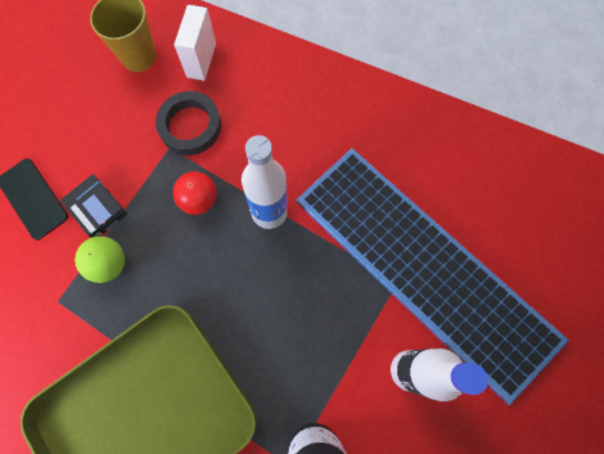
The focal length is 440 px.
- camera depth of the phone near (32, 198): 28 inches
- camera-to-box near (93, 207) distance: 27 inches
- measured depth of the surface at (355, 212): 28 inches
